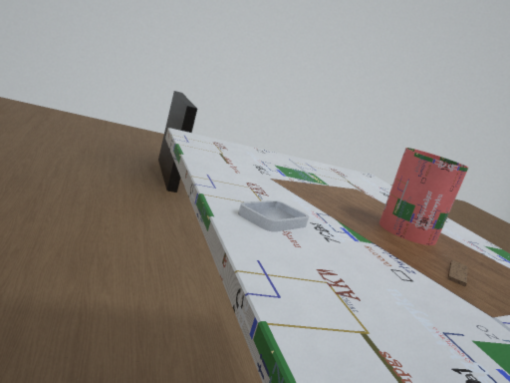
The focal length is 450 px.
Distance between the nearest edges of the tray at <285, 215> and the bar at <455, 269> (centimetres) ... 19.4
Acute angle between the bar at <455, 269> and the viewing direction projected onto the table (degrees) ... 22
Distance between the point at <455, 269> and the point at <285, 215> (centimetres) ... 24.2
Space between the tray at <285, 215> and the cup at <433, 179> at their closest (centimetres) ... 17.0
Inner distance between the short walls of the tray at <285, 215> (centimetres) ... 8.3
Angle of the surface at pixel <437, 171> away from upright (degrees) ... 1
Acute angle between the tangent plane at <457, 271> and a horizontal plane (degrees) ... 0
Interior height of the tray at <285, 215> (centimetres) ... 1.0
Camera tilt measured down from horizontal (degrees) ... 14
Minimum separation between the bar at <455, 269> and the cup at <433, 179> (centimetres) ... 6.2
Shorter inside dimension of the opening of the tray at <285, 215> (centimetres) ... 5.4
